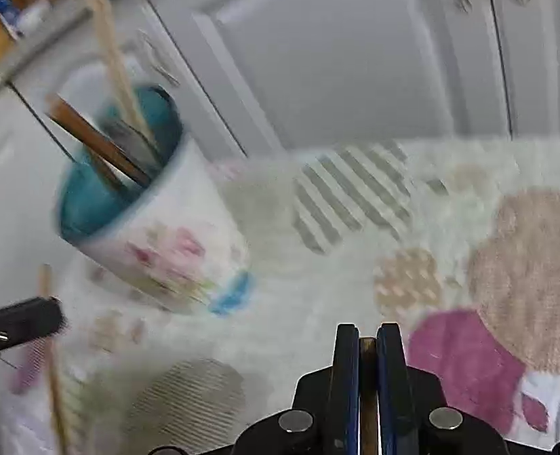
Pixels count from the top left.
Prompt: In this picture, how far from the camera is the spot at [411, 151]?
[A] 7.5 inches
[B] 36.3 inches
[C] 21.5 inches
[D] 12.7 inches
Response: D

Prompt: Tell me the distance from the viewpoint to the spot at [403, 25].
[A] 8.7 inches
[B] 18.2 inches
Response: B

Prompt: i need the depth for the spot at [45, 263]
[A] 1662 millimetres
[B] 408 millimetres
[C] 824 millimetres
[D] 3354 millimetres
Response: C

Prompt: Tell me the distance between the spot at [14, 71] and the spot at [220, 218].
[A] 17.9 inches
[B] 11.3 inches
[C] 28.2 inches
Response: C

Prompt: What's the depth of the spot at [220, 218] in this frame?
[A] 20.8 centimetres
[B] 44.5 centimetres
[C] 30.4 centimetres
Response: C

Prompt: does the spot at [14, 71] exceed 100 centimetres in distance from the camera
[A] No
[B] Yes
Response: A

